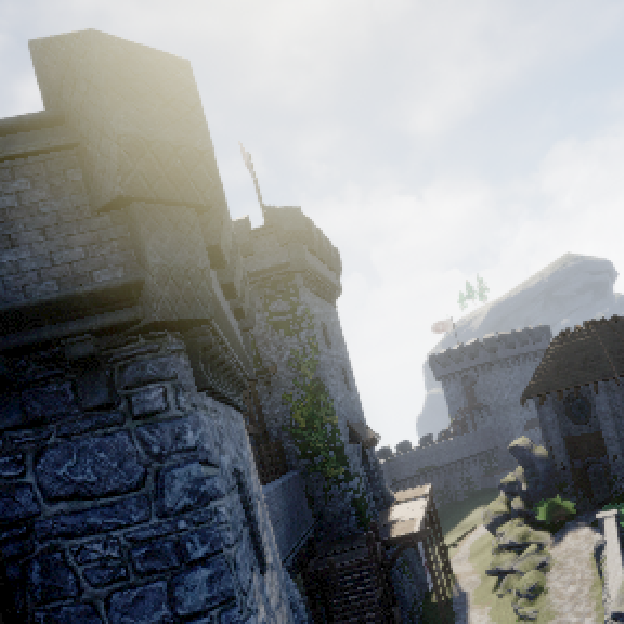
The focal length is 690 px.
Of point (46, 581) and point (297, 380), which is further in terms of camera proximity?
point (297, 380)

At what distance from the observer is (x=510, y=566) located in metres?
35.8

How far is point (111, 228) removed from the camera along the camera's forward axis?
8.55 meters

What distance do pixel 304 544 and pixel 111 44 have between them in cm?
2528

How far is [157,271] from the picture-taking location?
27.5 ft

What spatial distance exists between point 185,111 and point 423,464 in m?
68.3

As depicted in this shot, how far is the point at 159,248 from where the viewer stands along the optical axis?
849cm

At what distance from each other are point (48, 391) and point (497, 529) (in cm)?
3815

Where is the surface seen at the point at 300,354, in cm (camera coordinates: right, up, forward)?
(-50, -239, 3618)

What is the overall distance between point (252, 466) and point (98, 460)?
324 inches

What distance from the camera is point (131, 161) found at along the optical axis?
8311 millimetres

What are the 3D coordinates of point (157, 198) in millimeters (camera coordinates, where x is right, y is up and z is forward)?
(-1747, 1241, 8588)

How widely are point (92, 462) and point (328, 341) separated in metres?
30.3

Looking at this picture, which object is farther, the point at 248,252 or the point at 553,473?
the point at 553,473

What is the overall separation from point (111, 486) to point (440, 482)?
230 ft

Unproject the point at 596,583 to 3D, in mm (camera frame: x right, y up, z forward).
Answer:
(12902, -12338, 28790)

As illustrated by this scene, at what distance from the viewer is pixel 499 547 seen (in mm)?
38242

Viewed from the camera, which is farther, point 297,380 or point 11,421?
point 297,380

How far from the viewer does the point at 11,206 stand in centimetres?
856

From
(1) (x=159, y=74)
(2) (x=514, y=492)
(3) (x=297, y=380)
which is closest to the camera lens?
(1) (x=159, y=74)

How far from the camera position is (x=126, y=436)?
8.57m

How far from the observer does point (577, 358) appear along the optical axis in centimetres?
3957

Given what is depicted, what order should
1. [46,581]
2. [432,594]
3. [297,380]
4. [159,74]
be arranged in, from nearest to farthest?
[46,581] → [159,74] → [297,380] → [432,594]
